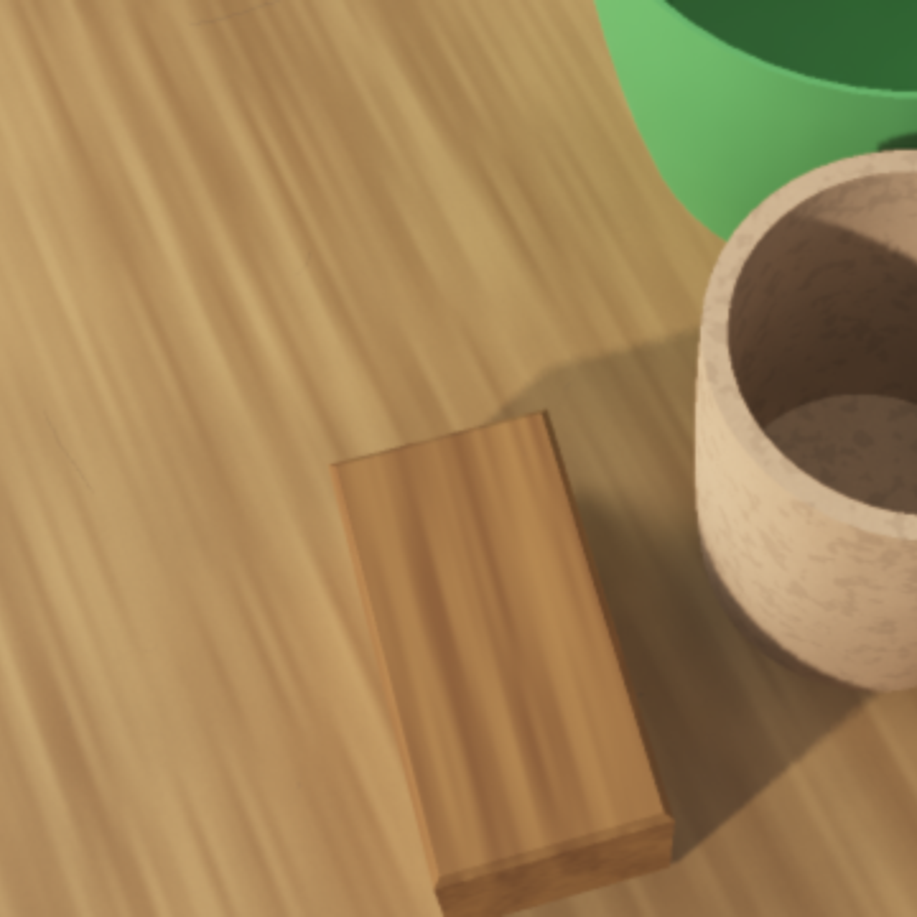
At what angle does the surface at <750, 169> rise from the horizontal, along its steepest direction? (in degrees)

81°

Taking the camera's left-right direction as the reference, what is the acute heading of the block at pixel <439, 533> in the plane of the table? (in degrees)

76°

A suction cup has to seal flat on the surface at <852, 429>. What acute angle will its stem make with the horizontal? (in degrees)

90°

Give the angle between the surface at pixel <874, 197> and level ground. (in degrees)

90°

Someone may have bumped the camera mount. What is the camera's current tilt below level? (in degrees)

64°

